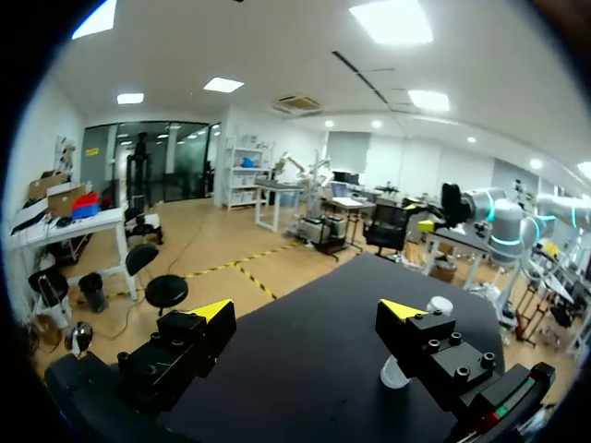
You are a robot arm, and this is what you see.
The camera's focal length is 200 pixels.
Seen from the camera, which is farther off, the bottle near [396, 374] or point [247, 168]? Point [247, 168].
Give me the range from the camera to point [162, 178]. 4.10 metres.
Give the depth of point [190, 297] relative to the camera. 1.45 metres.
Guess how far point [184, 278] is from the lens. 1.70 metres.
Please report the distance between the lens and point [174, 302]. 0.92 metres.
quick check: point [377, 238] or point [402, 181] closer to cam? Point [377, 238].
